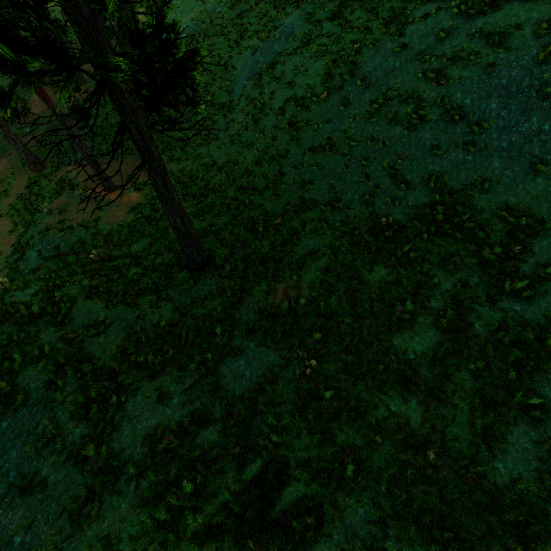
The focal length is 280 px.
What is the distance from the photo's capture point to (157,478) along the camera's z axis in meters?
5.73

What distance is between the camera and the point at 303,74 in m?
16.1

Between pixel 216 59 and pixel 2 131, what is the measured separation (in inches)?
736

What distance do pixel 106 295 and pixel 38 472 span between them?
594 cm

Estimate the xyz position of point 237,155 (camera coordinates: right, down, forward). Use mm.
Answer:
(-2340, -7336, 16828)

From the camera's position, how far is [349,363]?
708cm

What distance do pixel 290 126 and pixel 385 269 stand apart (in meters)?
10.4

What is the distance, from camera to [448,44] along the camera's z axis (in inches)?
432

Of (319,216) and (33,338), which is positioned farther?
(319,216)

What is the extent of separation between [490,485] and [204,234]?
524 inches

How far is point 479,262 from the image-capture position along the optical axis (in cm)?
838

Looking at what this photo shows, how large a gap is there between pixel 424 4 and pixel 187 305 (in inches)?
694

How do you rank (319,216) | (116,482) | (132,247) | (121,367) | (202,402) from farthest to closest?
(132,247)
(319,216)
(121,367)
(202,402)
(116,482)

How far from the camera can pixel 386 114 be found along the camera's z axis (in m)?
11.6

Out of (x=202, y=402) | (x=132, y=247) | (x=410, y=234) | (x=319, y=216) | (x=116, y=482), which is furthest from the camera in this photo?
(x=132, y=247)

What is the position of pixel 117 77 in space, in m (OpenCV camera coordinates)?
(-3.47, -4.33, 6.04)

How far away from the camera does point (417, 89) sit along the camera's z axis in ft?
36.4

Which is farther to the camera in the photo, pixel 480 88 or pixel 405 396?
pixel 480 88

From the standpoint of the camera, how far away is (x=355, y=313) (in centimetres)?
818

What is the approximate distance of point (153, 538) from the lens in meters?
4.98

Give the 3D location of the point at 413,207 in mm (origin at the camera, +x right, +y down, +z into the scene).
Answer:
(5051, -2502, 10070)

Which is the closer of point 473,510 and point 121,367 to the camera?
point 473,510

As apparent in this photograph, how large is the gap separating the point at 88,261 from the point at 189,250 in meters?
6.79
